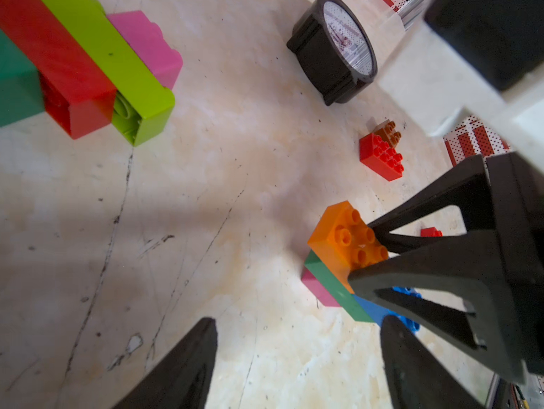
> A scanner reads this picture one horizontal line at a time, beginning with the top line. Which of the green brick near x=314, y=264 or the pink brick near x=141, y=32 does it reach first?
the pink brick
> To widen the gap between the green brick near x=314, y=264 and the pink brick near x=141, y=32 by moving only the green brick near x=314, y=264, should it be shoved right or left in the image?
right
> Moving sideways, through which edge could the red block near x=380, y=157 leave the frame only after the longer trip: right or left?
left
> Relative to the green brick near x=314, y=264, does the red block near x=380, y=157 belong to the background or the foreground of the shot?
the background
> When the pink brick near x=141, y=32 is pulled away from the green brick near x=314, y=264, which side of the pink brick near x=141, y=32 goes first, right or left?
left
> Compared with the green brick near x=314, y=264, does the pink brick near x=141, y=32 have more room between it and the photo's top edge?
no
